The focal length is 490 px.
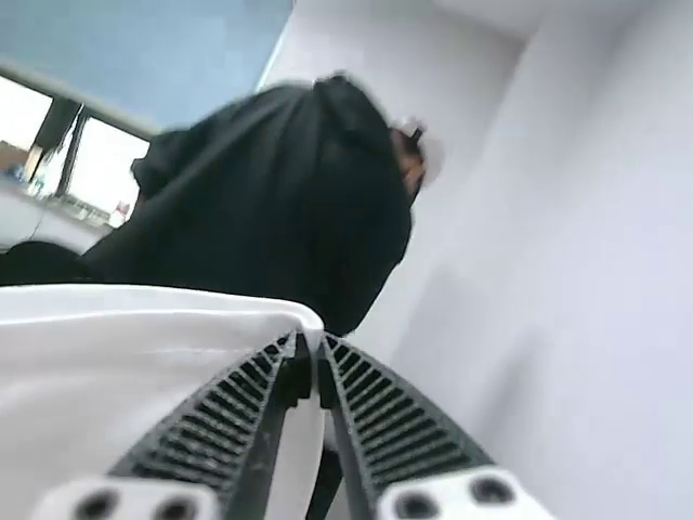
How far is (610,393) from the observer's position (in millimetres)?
929

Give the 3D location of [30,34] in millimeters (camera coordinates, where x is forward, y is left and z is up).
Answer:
(2316, 1458, 1028)

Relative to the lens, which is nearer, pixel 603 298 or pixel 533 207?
pixel 603 298

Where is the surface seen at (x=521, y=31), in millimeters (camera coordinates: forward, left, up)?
(2058, -755, 916)

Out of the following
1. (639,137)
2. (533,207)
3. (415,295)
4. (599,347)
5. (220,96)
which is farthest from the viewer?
(220,96)

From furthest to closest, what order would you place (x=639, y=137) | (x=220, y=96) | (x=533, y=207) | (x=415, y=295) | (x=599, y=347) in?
1. (x=220, y=96)
2. (x=415, y=295)
3. (x=533, y=207)
4. (x=639, y=137)
5. (x=599, y=347)

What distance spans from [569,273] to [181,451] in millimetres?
1315

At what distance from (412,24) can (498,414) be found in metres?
1.688

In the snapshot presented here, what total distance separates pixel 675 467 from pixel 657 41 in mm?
1193

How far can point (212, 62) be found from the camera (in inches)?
88.92

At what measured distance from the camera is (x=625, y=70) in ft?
4.843

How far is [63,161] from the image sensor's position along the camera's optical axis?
6.911 ft

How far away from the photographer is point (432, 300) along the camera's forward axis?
1811 millimetres

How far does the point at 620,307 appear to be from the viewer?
101.5 centimetres

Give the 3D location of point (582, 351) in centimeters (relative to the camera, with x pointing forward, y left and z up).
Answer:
(106.4, -52.1, -21.4)

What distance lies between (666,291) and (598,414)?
26.1 centimetres

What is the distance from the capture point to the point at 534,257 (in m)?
1.439

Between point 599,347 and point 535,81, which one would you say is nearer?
point 599,347

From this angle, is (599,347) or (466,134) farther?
(466,134)

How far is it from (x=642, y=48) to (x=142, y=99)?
6.427 ft

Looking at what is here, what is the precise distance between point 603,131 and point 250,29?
159.4 centimetres

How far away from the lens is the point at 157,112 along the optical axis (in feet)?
7.315

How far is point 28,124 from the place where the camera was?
214.3 centimetres
